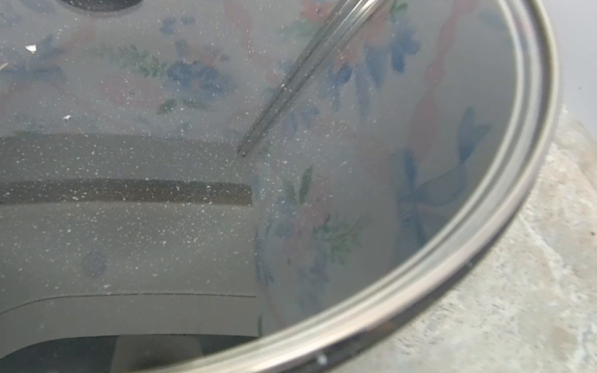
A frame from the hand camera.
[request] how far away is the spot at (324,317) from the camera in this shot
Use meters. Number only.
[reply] 0.085
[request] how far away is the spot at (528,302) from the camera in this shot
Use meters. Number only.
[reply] 0.218
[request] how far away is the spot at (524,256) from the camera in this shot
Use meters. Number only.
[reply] 0.234
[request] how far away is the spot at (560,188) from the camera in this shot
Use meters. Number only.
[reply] 0.269
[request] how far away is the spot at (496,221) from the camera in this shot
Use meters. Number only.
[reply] 0.117
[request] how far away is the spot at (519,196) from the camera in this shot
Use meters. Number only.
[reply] 0.124
